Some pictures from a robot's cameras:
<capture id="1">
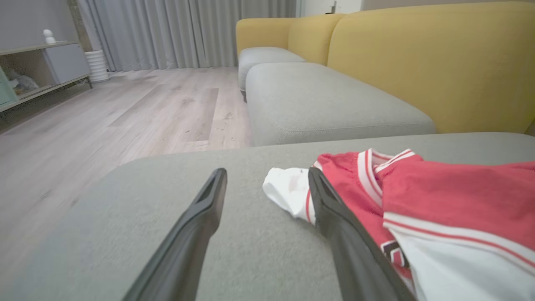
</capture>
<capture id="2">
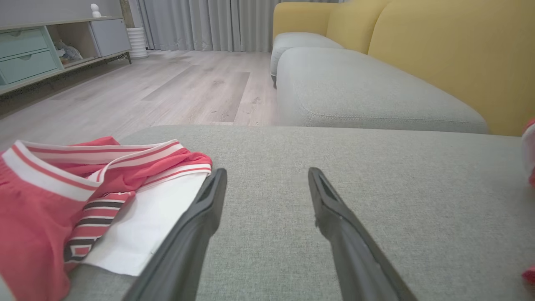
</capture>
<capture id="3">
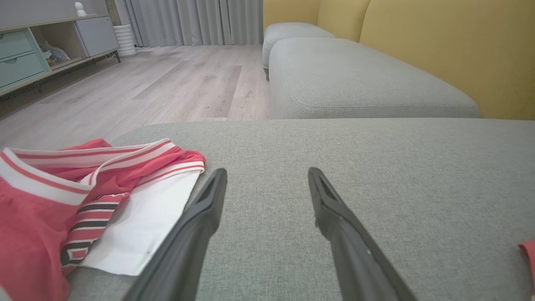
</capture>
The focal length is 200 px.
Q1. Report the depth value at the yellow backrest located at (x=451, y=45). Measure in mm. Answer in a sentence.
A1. From the look of it, the yellow backrest located at (x=451, y=45) is 684 mm from the camera.

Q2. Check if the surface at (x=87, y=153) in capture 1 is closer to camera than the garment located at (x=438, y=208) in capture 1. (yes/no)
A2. no

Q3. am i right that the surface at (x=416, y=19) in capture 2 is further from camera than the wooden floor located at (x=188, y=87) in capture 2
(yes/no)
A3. no

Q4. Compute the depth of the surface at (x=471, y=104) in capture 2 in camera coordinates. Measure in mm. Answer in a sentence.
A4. The surface at (x=471, y=104) in capture 2 is at a depth of 636 mm.

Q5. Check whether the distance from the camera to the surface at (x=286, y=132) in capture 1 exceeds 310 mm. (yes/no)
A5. yes

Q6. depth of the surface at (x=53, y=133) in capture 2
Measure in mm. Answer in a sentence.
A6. In camera coordinates, the surface at (x=53, y=133) in capture 2 has a depth of 1076 mm.

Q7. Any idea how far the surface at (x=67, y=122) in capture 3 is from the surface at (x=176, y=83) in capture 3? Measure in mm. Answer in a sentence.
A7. A string stretched from the surface at (x=67, y=122) in capture 3 to the surface at (x=176, y=83) in capture 3 would measure 794 mm.

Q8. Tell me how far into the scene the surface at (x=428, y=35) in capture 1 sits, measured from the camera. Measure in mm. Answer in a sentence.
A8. From the lens, the surface at (x=428, y=35) in capture 1 is about 707 mm away.

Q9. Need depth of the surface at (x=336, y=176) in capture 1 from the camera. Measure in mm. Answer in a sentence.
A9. The picture puts the surface at (x=336, y=176) in capture 1 at a depth of 247 mm.

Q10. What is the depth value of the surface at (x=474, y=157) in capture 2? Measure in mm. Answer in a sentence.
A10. The distance between the lens and the surface at (x=474, y=157) in capture 2 is 296 mm.

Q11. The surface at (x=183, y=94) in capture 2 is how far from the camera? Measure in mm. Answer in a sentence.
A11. From the look of it, the surface at (x=183, y=94) in capture 2 is 1590 mm from the camera.

